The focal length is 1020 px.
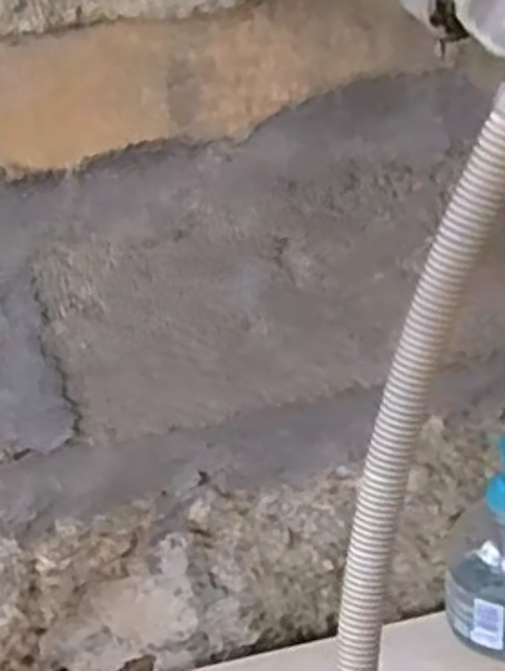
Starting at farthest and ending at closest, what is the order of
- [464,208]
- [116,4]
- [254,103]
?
[254,103] > [116,4] > [464,208]

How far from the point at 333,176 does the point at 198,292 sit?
101mm

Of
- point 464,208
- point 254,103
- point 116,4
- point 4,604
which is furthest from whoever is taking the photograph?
point 4,604

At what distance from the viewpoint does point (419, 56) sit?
57.8 cm

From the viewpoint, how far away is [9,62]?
518 mm

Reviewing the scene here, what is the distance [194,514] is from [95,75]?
1.025 ft

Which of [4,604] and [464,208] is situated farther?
[4,604]

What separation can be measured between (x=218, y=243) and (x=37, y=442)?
0.538 feet

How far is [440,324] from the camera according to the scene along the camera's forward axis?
17.89 inches

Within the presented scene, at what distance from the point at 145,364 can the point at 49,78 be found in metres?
0.17

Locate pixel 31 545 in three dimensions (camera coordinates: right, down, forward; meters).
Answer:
(-0.146, 0.139, 0.657)

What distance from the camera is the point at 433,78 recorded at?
0.59m

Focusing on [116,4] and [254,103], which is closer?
[116,4]

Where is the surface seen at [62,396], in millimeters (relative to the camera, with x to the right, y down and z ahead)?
(-114, 37, 602)

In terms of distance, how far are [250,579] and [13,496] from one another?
0.677 ft

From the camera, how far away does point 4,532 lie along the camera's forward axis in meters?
0.64

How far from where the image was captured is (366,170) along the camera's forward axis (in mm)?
599

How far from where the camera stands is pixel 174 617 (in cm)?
74.4

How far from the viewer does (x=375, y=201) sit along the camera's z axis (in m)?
0.61

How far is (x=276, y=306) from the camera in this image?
61.9 centimetres

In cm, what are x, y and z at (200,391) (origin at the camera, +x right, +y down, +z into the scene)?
(-3.3, 3.5, 62.8)

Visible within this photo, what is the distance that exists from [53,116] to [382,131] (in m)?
0.19

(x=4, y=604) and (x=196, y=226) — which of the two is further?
(x=4, y=604)
